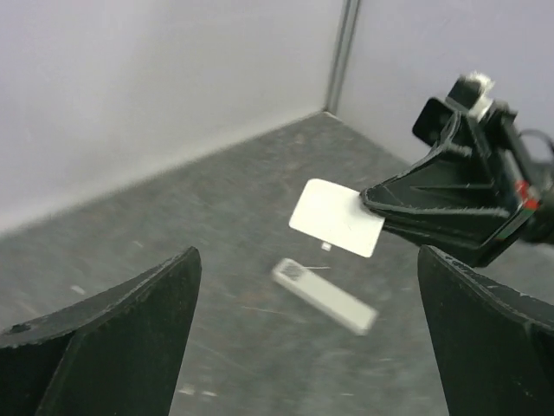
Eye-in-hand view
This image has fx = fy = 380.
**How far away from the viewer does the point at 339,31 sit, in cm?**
I'd say 81.4 centimetres.

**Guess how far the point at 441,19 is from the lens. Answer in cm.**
65.7 centimetres from the camera.

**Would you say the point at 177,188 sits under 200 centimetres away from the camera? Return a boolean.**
true

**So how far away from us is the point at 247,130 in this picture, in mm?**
The camera is 799 millimetres from the point at 247,130.

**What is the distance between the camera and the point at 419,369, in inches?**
The camera is 18.2 inches from the point at 419,369.

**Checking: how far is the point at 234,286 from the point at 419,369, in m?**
Straight line: 0.270 metres.

